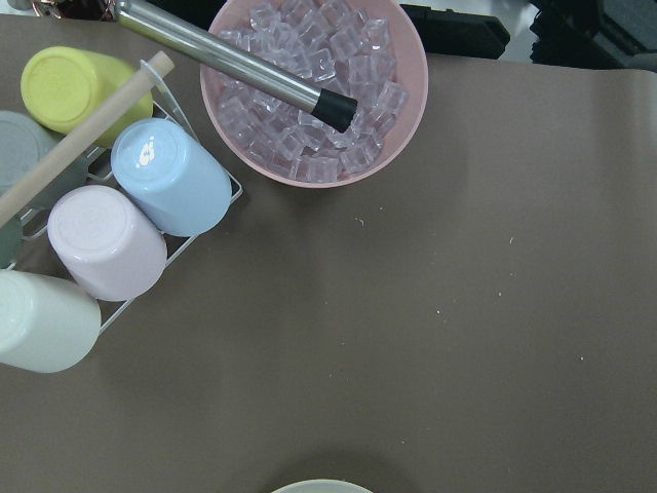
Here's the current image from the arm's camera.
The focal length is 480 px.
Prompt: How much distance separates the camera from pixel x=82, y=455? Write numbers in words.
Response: Eighteen inches.

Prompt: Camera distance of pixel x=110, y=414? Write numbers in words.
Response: Eighteen inches.

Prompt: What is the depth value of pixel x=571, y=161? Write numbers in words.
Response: Twenty-one inches.

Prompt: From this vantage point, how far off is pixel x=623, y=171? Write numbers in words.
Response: Twenty-one inches.

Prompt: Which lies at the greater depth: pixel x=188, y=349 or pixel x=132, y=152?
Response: Pixel x=188, y=349.

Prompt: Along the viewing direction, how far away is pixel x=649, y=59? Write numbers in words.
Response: Twenty-two inches.

